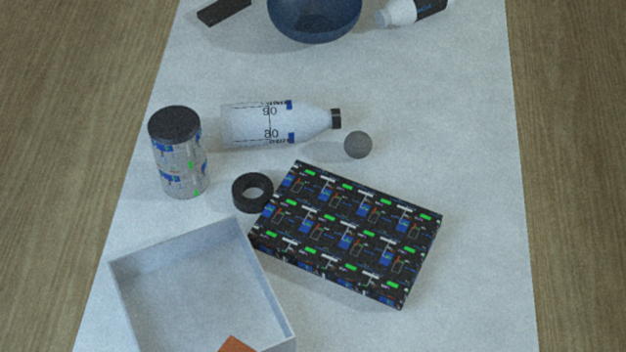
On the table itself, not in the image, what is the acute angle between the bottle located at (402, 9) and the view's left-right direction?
approximately 32 degrees
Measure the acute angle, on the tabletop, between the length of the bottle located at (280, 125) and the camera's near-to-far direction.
approximately 85 degrees
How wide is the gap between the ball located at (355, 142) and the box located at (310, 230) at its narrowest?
approximately 4.5 cm
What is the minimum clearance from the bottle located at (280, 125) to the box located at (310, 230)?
approximately 3.4 cm
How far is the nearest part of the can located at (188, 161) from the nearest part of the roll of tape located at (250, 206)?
approximately 3.5 cm
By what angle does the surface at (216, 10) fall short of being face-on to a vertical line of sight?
approximately 1 degree
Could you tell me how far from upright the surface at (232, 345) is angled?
approximately 90 degrees
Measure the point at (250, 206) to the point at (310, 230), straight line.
approximately 9.0 cm
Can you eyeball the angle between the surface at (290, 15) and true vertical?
approximately 56 degrees
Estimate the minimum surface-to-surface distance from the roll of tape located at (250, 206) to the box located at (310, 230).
approximately 0.4 cm
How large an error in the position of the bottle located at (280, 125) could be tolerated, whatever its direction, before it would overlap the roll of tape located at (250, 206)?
approximately 4.6 cm
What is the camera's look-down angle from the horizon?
approximately 52 degrees
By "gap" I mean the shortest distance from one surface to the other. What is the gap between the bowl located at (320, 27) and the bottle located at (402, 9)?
approximately 2.5 cm
